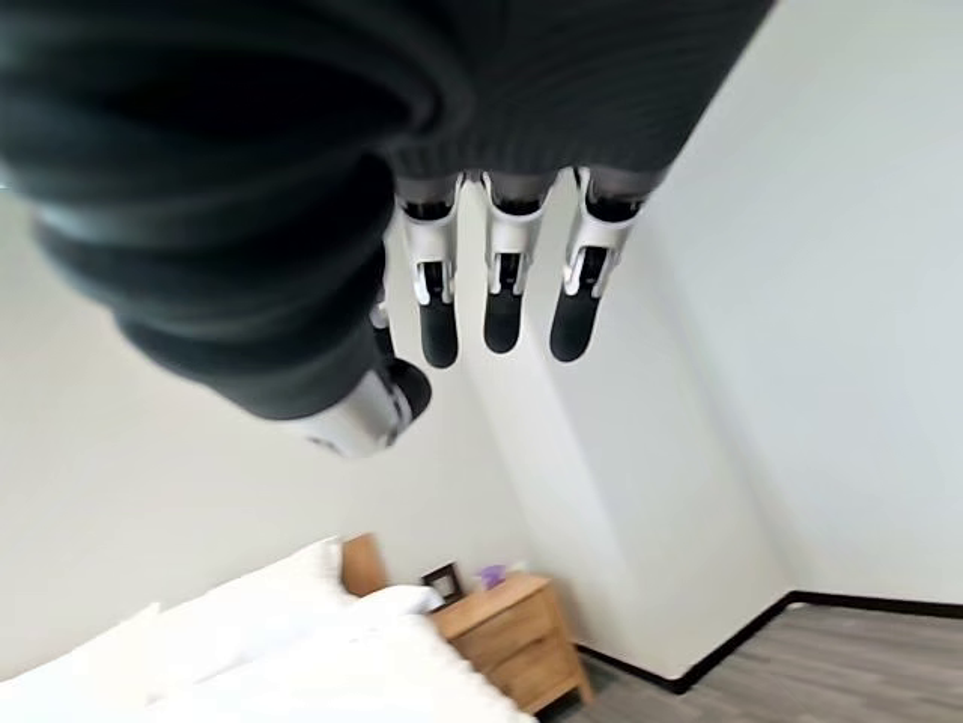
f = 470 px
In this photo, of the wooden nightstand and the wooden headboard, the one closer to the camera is the wooden nightstand.
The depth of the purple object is 180.0 cm.
